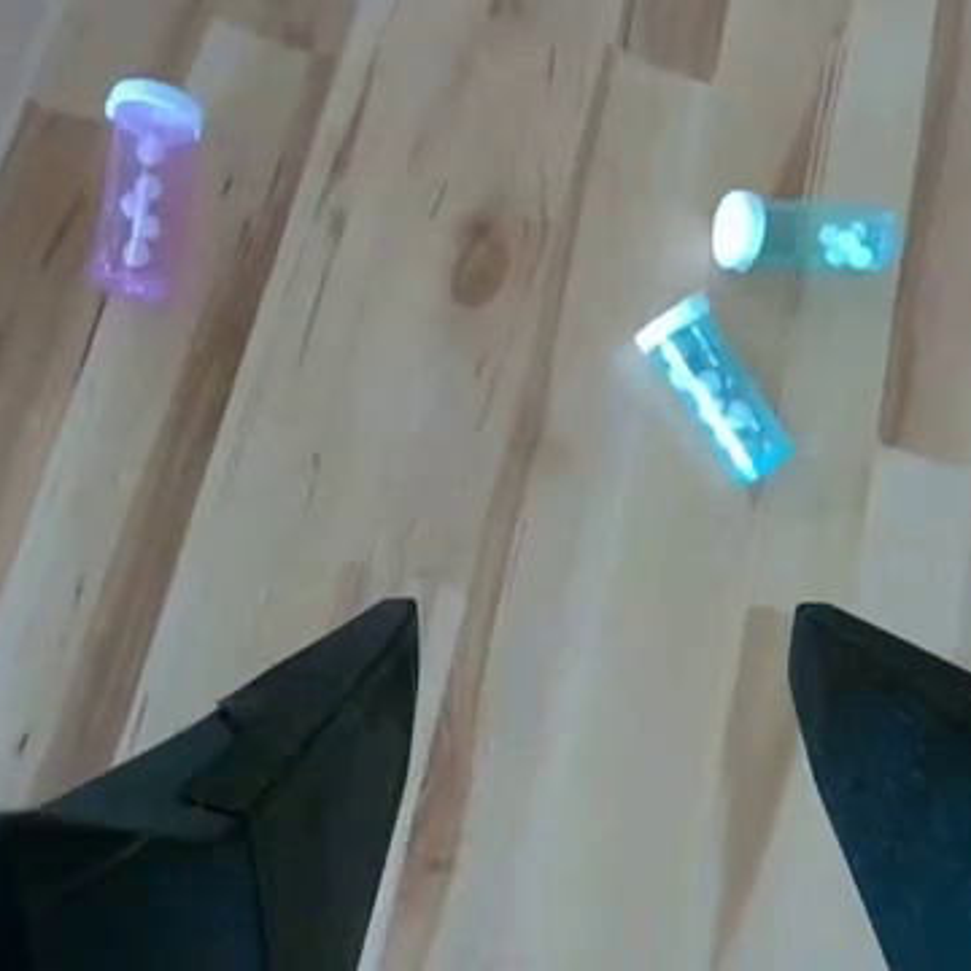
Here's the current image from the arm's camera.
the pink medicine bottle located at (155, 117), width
roughly 2.5 cm

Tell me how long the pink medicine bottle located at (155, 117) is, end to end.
roughly 6.6 cm

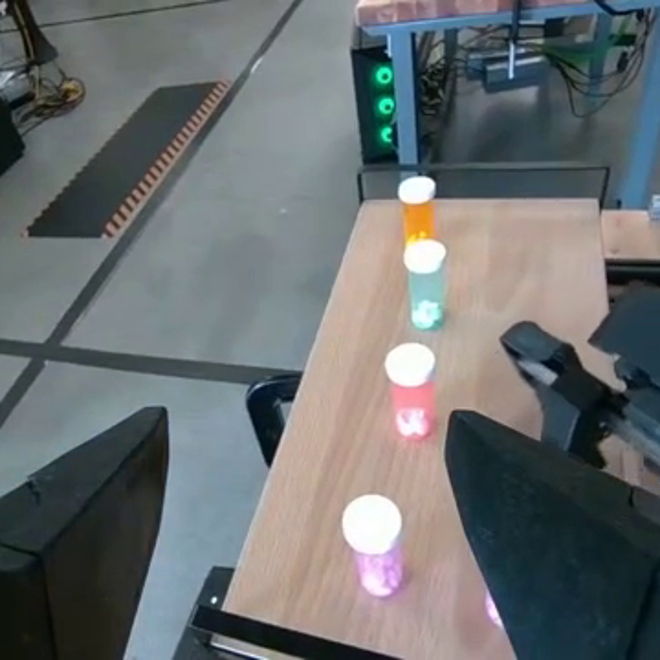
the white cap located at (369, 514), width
roughly 2.5 cm

